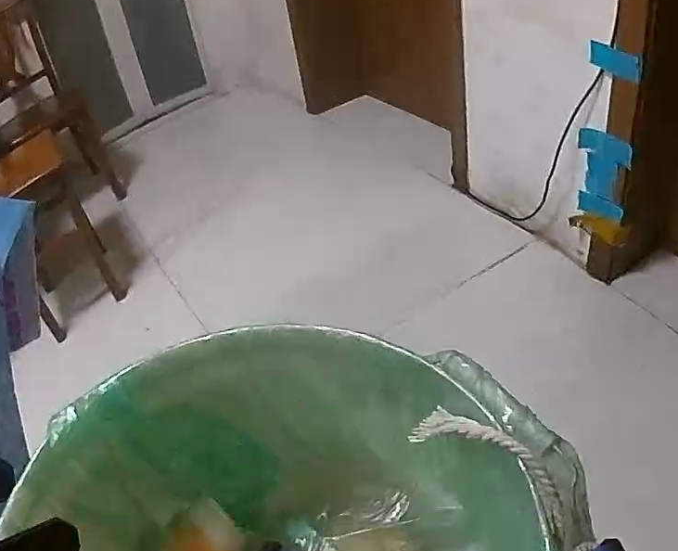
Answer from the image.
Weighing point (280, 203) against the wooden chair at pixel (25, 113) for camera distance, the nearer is point (280, 203).
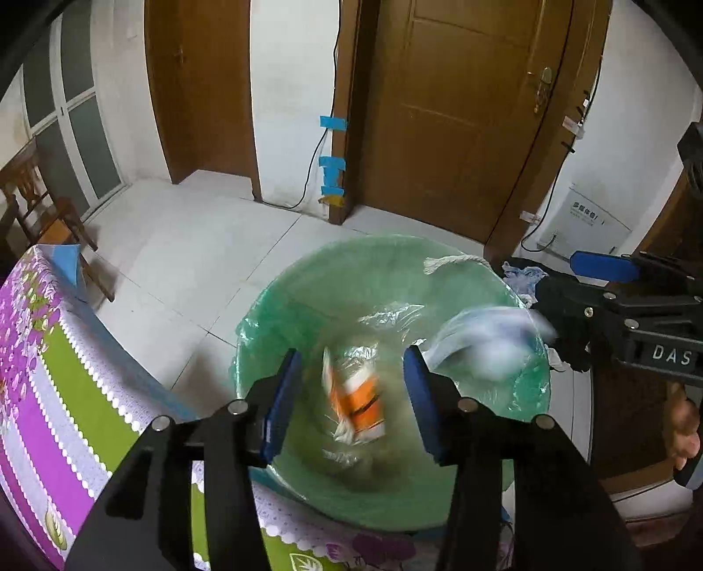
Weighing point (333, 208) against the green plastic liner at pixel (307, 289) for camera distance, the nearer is the green plastic liner at pixel (307, 289).
